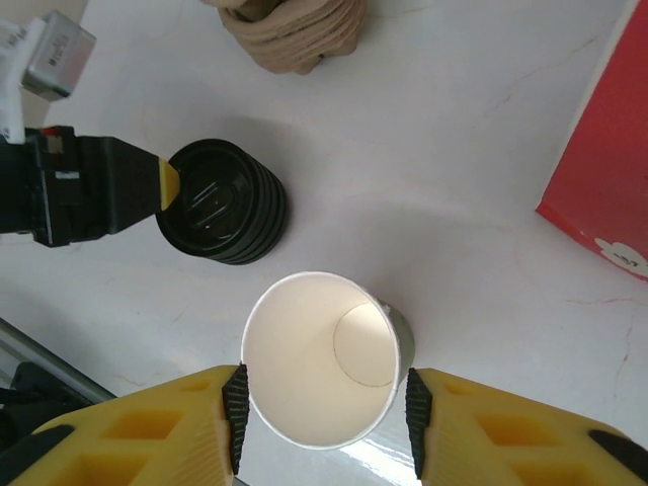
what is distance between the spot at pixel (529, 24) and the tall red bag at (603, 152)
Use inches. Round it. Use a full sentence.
The spot at pixel (529, 24) and the tall red bag at (603, 152) sit about 8 in from each other.
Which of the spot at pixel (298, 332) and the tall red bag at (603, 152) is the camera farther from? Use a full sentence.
When the spot at pixel (298, 332) and the tall red bag at (603, 152) are compared by camera distance, the farther is the spot at pixel (298, 332).
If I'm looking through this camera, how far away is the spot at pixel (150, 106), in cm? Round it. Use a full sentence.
From where the picture was taken, the spot at pixel (150, 106) is about 44 cm away.
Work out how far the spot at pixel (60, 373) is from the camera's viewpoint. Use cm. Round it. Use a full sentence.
Along the camera's viewing axis, the spot at pixel (60, 373) is 42 cm out.
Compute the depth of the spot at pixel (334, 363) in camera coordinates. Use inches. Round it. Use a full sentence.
The z-distance from the camera to the spot at pixel (334, 363) is 12 in.
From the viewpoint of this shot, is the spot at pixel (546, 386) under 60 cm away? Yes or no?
yes
